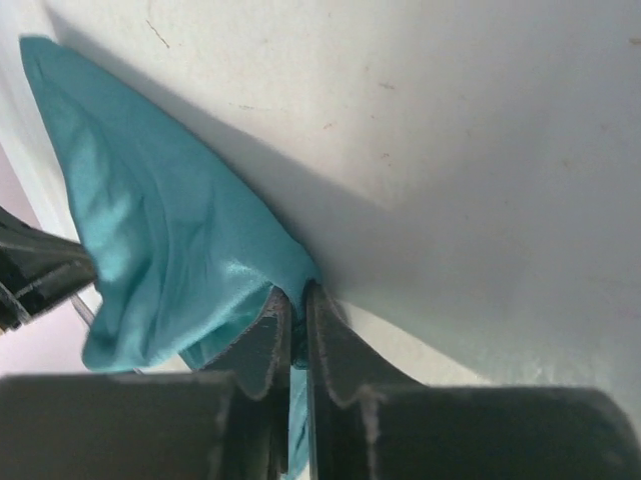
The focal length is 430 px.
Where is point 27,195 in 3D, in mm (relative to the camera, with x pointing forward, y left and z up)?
(636, 446, 68)

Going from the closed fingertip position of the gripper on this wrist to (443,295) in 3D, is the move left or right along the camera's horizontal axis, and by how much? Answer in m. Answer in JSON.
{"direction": "right", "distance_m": 0.039}

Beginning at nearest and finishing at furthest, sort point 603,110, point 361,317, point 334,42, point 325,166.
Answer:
point 603,110, point 334,42, point 325,166, point 361,317

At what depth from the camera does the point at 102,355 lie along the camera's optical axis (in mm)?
239

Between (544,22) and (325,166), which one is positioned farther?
(325,166)

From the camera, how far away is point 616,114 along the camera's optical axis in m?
0.069

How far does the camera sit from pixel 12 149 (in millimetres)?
547

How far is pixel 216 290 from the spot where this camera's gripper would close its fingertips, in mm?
35

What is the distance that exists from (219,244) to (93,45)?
0.132m

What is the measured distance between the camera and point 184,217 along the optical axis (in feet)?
0.585

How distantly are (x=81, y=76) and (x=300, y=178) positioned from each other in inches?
5.68

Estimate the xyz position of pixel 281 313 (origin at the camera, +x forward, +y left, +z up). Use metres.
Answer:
(0.110, 0.010, -0.019)

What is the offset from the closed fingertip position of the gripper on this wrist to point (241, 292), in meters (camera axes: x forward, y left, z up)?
(0.006, 0.021, -0.002)

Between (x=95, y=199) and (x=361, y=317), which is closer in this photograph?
(x=361, y=317)

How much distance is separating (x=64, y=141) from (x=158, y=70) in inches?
3.75

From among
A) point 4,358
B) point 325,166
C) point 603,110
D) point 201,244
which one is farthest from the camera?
point 4,358

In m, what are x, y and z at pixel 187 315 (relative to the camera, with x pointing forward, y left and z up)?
(0.183, 0.057, -0.032)

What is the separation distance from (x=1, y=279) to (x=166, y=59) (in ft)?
0.869

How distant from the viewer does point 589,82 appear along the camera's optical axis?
0.070 m

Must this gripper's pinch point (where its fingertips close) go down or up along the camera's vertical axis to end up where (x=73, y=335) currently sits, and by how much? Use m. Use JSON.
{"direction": "down", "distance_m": 0.182}

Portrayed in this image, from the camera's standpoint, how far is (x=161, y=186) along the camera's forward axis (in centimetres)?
18.4

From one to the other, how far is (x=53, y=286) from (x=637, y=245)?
0.384m

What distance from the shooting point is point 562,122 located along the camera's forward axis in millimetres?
75

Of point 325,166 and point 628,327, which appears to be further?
point 325,166

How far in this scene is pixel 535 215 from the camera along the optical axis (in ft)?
0.282

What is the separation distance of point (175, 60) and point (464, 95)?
11.5 cm

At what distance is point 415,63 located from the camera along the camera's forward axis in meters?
0.090
